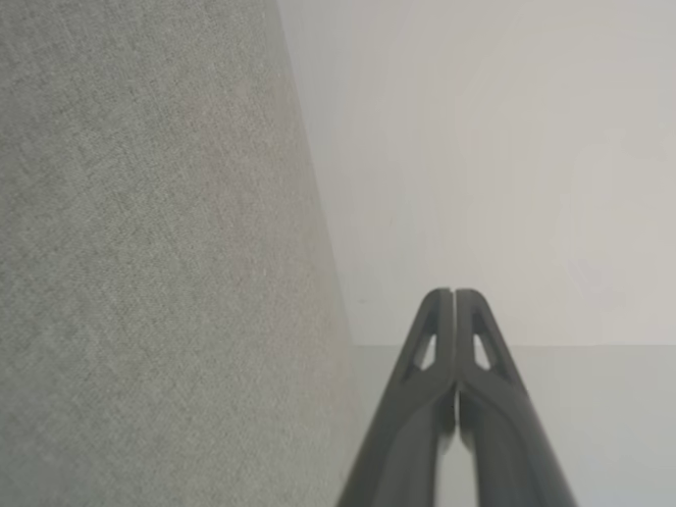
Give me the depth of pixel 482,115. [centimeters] About 63.3 centimeters.
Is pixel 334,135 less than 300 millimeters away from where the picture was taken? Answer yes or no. no
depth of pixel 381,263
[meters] Depth: 0.817 meters.
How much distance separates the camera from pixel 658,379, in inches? The depth is 32.6 inches.
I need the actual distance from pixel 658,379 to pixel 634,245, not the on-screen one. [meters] It comes to 0.318 meters.
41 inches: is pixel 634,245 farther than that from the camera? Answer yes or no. no
